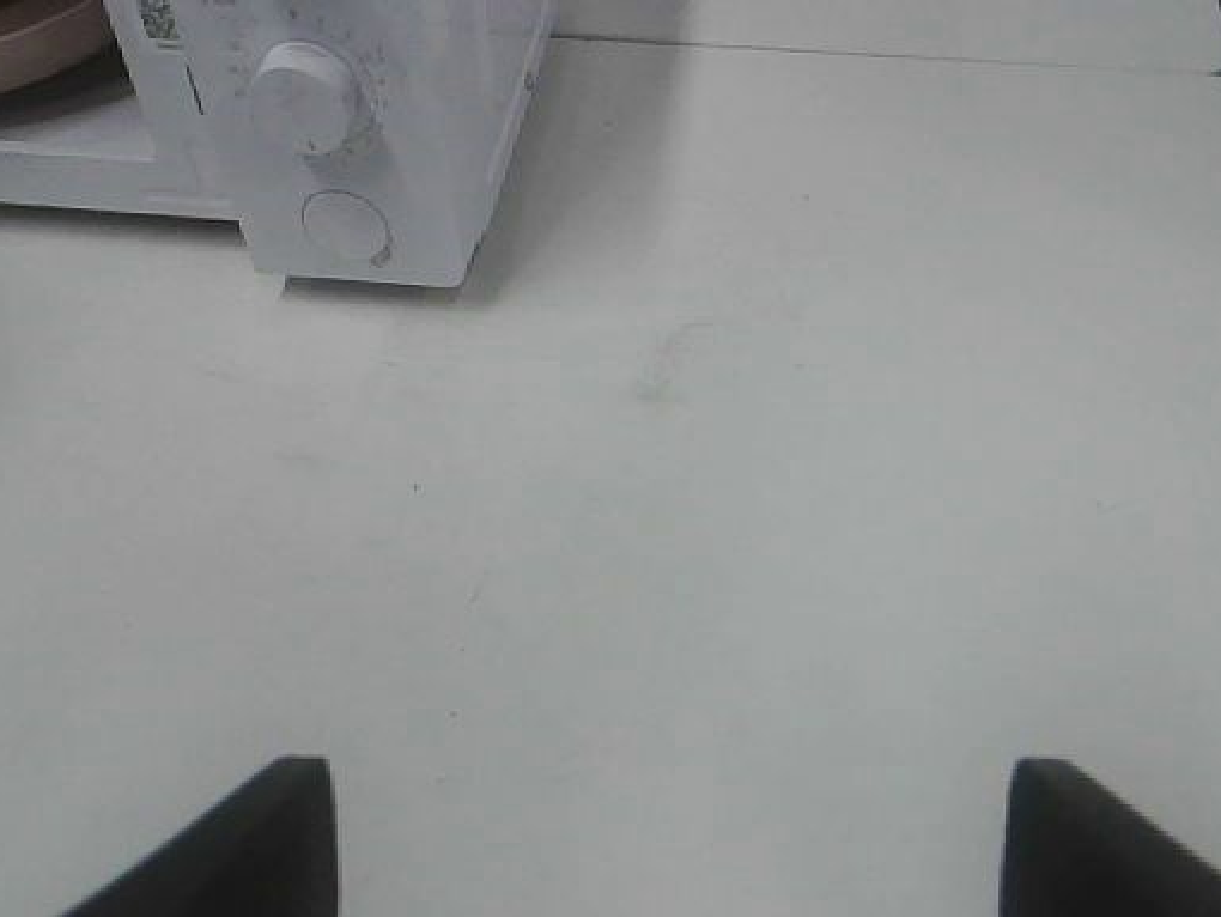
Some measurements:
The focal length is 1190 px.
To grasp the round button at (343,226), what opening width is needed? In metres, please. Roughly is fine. 0.03 m
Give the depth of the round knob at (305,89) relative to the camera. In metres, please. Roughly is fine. 0.43 m
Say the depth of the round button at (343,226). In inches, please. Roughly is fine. 20 in
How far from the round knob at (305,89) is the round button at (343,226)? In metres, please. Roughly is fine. 0.07 m
